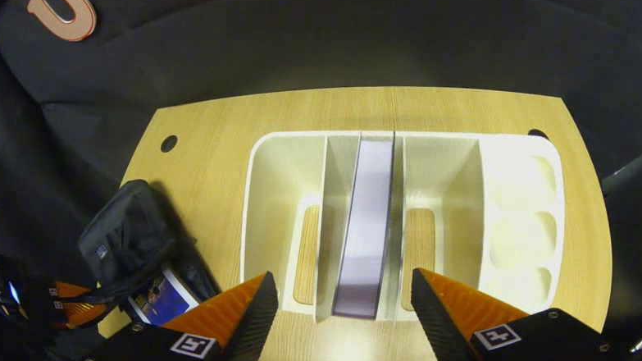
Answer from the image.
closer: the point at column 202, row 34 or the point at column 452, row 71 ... The point at column 202, row 34.
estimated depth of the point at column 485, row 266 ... 20.4 centimetres.
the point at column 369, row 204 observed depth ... 18.7 centimetres.
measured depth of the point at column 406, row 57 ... 40.5 centimetres.
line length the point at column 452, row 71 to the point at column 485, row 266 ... 41.5 centimetres.
